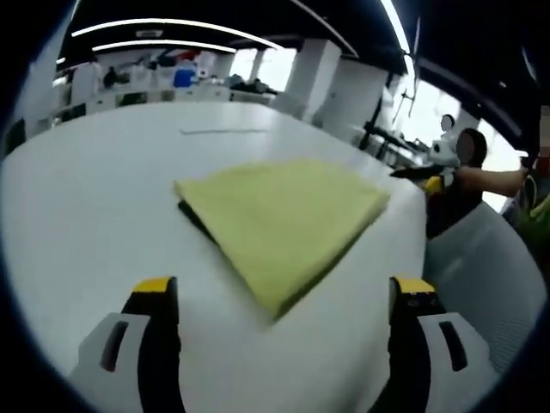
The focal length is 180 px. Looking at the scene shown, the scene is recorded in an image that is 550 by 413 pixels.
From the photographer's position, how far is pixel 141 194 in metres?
0.191

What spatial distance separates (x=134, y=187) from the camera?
0.642ft

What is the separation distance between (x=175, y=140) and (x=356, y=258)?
42.1 cm

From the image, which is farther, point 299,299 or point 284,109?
point 284,109

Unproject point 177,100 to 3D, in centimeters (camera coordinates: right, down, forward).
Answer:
(-124.5, -122.3, 166.2)

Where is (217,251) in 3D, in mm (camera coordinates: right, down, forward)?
(-63, 48, 168)

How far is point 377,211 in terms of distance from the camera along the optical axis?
330mm

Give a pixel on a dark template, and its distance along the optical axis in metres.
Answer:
[195, 218], 0.193 metres

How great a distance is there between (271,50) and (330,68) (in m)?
2.356

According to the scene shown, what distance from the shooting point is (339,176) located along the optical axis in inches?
15.94

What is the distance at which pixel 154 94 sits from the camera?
8.704 ft

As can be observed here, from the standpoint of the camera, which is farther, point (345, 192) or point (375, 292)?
point (345, 192)

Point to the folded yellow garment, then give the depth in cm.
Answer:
(283, 225), 21.8 cm

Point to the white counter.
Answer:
(102,224)

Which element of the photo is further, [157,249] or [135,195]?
[135,195]

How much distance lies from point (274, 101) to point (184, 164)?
2.615m

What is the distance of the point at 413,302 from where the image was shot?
0.062 metres

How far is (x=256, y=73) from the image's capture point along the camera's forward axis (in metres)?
4.901

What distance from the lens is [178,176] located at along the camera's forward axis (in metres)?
0.246

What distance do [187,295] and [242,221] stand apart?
0.105m
